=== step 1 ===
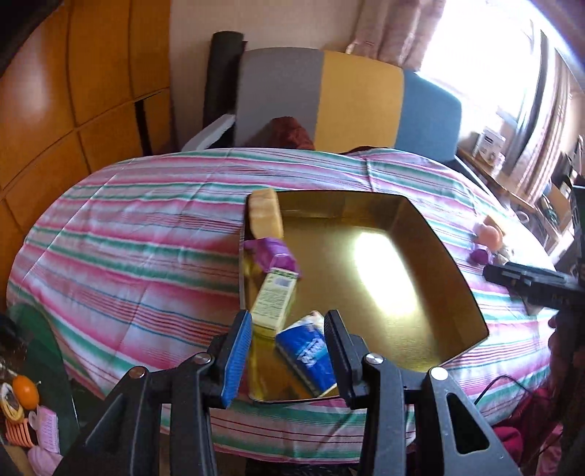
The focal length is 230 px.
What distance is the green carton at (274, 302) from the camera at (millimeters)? 222 mm
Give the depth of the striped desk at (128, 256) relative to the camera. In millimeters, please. 291 mm
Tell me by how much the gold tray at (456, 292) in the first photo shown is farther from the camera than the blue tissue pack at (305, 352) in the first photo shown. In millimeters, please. 48 mm
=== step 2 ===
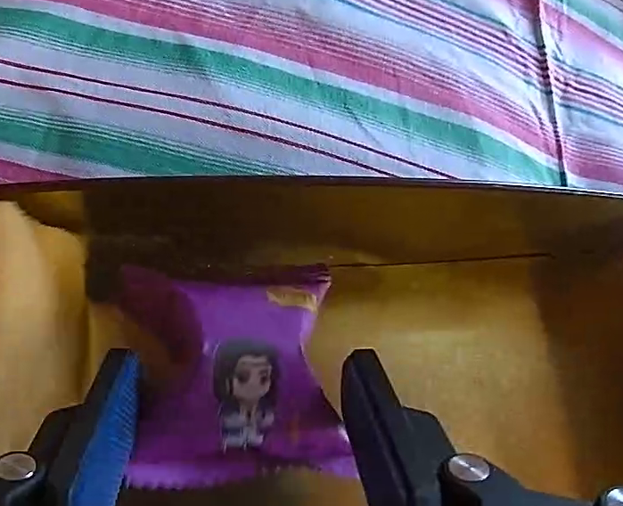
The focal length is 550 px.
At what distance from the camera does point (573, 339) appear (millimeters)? 203 mm
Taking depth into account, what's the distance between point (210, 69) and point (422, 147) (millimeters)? 86 mm
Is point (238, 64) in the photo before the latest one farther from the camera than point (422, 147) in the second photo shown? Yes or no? Yes
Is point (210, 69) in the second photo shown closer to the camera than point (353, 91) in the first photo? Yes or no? Yes
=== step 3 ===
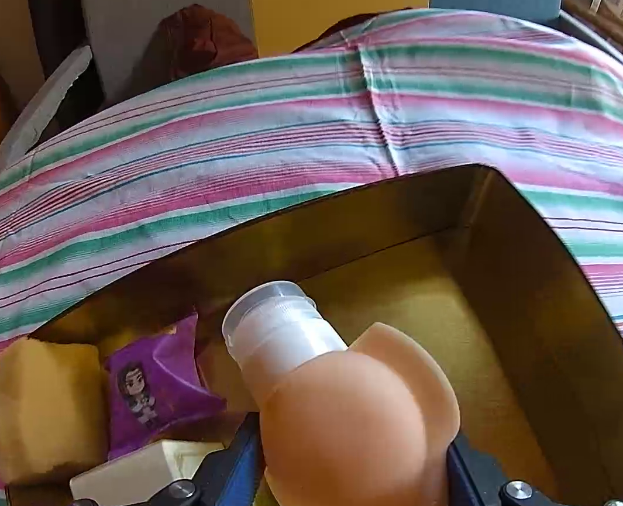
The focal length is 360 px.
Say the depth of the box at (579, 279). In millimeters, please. 119 mm
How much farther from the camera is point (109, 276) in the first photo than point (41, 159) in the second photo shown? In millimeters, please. 100 mm
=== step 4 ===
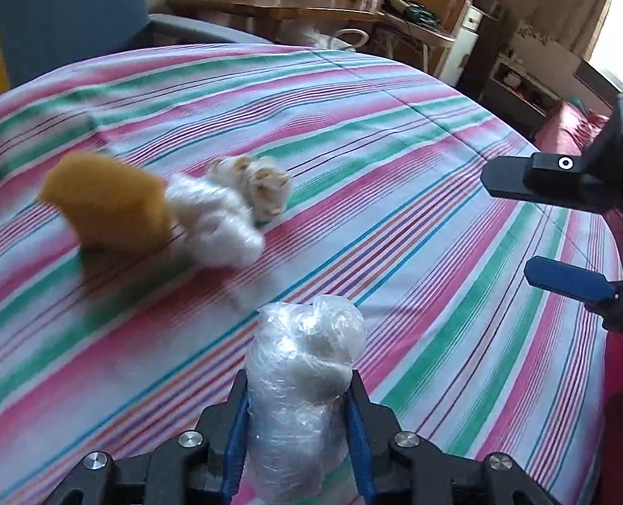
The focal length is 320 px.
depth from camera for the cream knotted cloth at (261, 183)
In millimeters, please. 188 mm
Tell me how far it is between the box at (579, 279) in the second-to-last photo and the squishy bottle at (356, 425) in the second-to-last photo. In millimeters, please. 111 mm
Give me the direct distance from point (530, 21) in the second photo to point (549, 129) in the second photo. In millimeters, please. 70 mm
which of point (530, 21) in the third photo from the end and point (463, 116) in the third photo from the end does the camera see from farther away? Point (530, 21) in the third photo from the end
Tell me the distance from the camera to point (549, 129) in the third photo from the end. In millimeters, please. 240 mm
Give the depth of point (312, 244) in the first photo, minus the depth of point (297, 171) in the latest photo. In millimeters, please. 88 mm
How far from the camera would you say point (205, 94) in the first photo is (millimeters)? 879 mm
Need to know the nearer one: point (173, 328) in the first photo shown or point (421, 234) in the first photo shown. Point (173, 328) in the first photo shown
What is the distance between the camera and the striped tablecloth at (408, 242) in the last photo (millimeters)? 217 mm
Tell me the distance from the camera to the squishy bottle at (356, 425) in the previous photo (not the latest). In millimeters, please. 86 mm
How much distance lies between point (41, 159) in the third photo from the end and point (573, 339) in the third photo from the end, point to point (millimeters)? 210 mm
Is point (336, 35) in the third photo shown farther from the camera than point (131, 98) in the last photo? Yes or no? Yes
